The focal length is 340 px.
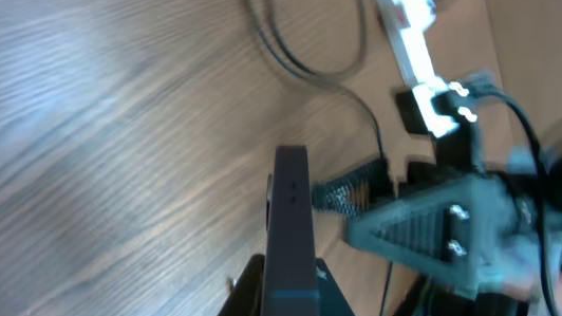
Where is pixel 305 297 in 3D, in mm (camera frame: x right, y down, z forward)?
(5, 27, 68)

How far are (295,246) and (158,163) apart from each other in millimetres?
255

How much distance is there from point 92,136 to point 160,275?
13.3 cm

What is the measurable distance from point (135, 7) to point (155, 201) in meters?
0.17

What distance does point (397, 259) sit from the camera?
0.20 m

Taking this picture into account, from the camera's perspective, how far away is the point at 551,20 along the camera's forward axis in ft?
2.24

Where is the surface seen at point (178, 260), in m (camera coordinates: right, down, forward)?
(-0.095, 0.095, 0.322)

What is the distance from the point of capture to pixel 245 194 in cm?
36.6

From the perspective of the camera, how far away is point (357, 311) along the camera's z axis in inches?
19.12

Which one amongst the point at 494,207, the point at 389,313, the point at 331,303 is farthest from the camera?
the point at 389,313

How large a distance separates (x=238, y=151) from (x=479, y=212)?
0.23 meters

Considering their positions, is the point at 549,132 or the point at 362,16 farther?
the point at 549,132

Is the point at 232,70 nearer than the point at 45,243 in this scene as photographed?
No

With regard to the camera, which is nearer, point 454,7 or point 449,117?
point 449,117

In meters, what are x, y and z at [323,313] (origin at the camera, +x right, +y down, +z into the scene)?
(0.008, 0.029, 0.065)

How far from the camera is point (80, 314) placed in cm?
27.4

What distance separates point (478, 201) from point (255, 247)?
243 mm

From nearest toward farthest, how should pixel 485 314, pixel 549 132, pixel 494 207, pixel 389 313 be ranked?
pixel 494 207 < pixel 485 314 < pixel 389 313 < pixel 549 132

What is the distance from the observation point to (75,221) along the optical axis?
0.888ft

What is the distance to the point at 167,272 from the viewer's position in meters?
0.32

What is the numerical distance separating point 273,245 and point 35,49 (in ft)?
0.87

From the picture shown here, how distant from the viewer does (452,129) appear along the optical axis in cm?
24.5

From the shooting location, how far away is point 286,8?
0.40 meters
